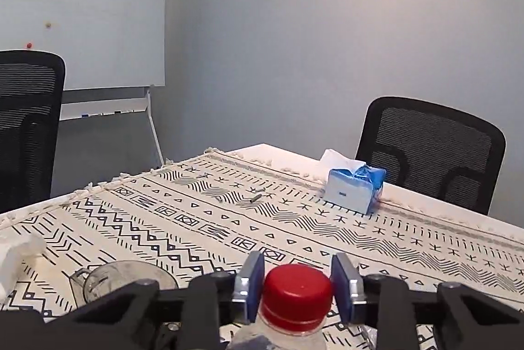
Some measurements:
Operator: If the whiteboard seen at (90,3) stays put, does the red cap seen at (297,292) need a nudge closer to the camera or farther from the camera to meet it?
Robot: farther
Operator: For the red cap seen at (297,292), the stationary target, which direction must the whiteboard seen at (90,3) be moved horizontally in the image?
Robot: right
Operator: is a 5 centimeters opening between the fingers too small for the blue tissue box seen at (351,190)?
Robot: yes
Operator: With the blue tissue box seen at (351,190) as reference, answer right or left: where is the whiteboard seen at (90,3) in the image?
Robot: left
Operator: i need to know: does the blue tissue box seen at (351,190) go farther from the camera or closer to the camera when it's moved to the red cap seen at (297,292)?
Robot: closer
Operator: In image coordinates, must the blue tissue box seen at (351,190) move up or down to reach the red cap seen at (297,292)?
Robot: down
